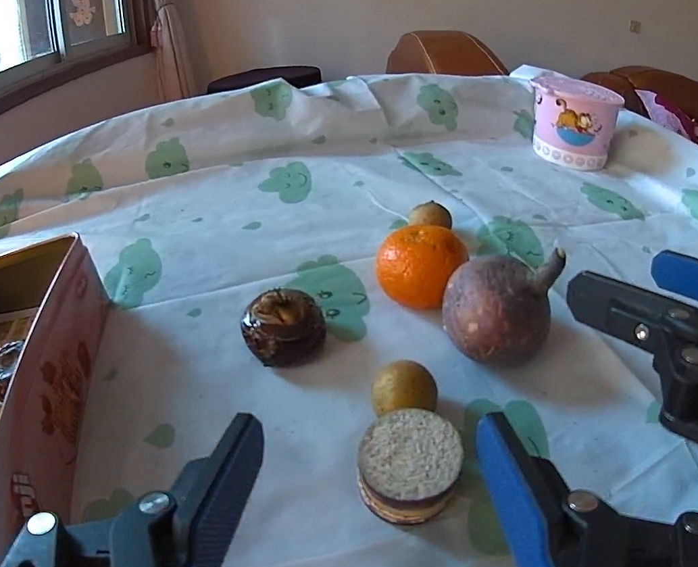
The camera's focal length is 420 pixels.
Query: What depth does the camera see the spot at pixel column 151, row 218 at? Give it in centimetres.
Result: I'd estimate 30.1 centimetres.
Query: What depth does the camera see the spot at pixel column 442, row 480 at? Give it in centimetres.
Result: I'd estimate 10.4 centimetres.
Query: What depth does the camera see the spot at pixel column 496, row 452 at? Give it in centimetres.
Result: I'd estimate 9.2 centimetres.
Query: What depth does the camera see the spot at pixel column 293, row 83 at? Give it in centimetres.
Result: I'd estimate 183.8 centimetres.
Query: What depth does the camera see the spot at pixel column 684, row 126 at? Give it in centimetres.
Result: I'd estimate 155.9 centimetres.
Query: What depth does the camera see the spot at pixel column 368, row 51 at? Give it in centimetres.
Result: I'd estimate 218.6 centimetres.
